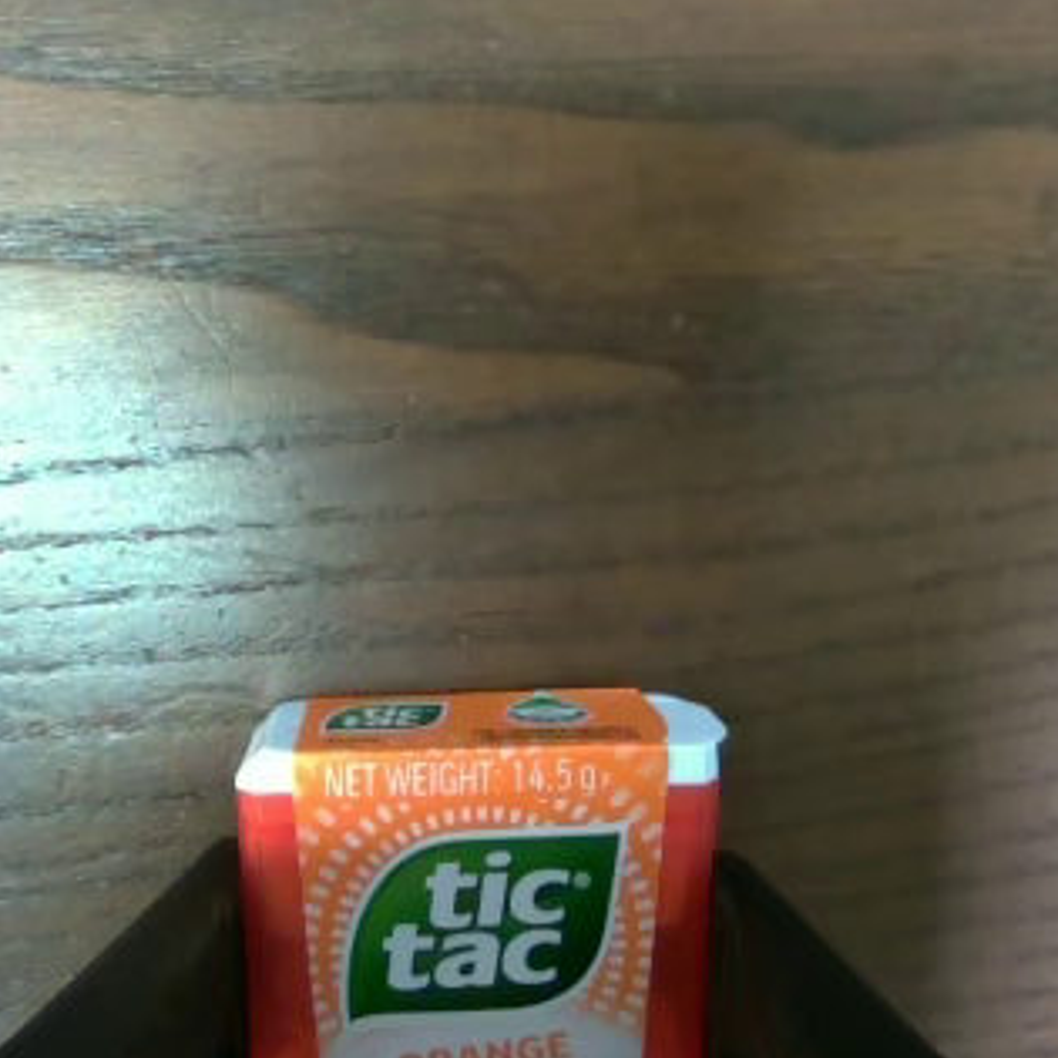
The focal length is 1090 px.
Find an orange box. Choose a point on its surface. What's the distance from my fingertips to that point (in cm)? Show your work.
Where the fingertips would meet: pixel (459, 919), depth: about 9.6 cm
Orange box: pixel (475, 827), depth: about 8.4 cm
Ahead = object depth - fingertip depth = 8.4 - 9.6 = -1.2 cm
Right of the fingertips: about 0.1 cm
Down from the fingertips: about -1.2 cm
Total distance = sqrt(ahead^2 + right^2 + down^2) = sqrt((-1.2)^2 + 0.1^2 + (-1.2)^2) = 1.7 cm
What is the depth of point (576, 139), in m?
0.097
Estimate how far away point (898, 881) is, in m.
0.107
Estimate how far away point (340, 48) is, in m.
0.094
